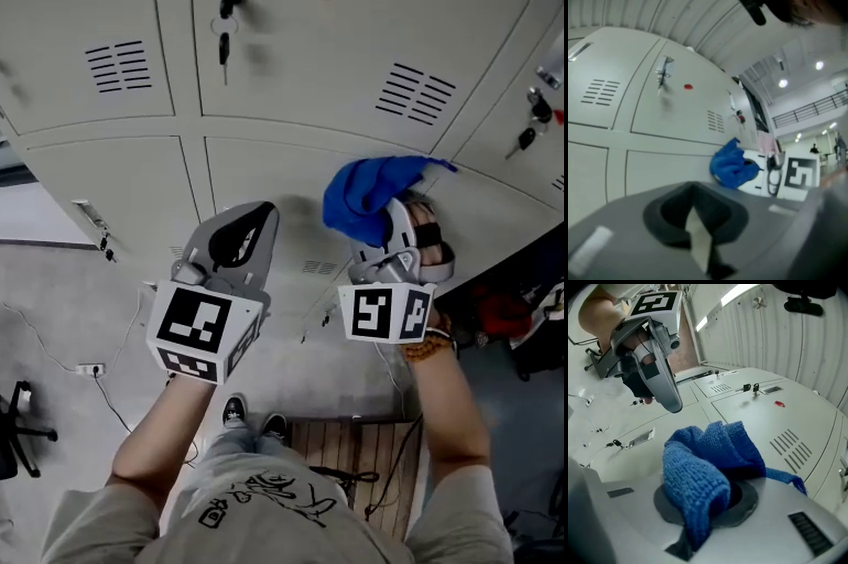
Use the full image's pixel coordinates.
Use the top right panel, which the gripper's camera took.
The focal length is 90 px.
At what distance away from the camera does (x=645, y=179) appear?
0.108 meters

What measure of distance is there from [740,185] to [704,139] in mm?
124

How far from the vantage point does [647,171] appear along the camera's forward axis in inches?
4.47

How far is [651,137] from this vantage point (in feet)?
0.426

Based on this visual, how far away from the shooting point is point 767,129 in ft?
11.331

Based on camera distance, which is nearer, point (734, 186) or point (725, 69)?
point (734, 186)

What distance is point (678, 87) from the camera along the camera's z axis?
0.639 feet

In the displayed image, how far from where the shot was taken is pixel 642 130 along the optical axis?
0.121 metres

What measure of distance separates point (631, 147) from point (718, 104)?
28.1 centimetres

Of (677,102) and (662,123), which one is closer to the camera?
(662,123)

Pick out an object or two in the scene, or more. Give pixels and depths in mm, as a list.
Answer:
- cloth (733, 164): 152 mm

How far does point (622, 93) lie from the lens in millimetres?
103

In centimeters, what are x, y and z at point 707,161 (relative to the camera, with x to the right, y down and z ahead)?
(-0.1, 5.2, 20.0)

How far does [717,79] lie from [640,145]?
0.405 metres

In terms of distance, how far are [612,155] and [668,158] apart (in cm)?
9.2

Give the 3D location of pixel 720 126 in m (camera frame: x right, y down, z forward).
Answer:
(0.038, -0.043, 0.267)

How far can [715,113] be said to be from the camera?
26.6cm

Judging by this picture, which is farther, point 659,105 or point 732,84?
point 732,84
